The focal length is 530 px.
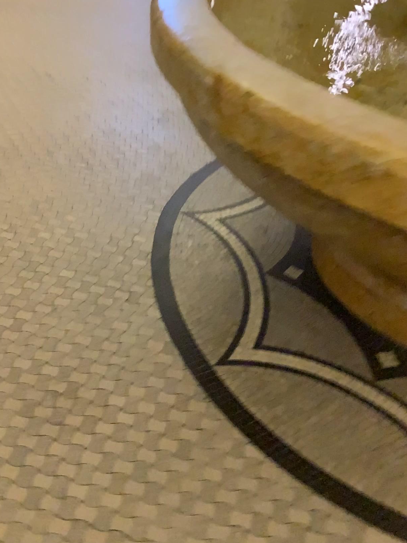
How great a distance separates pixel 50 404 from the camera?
130 centimetres

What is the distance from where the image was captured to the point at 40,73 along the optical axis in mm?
2819

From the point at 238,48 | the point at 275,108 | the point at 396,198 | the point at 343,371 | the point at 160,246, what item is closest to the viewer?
the point at 396,198

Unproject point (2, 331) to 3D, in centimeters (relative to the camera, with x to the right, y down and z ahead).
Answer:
(-56, 17, 146)

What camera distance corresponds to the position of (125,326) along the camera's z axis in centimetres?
150

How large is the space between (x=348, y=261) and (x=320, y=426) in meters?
0.53

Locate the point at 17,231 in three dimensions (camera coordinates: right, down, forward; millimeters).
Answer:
(-635, -137, 1791)

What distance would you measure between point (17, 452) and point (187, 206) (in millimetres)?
1055

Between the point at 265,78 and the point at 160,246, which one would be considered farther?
the point at 160,246

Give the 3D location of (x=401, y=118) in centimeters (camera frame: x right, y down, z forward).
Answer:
(62, -48, 166)

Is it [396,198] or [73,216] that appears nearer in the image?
[396,198]

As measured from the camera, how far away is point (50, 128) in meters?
2.35

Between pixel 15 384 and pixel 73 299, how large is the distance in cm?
32

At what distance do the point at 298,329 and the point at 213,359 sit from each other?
0.89 ft

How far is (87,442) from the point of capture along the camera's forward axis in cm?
123

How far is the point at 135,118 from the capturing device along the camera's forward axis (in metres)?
2.46

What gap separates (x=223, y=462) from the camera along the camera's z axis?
121 cm

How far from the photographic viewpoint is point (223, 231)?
1.85 m

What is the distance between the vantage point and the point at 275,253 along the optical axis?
178 cm

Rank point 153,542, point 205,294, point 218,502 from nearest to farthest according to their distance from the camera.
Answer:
point 153,542 → point 218,502 → point 205,294

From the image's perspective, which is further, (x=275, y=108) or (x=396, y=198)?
(x=275, y=108)

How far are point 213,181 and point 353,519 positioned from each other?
1.30 m

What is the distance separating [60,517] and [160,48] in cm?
99
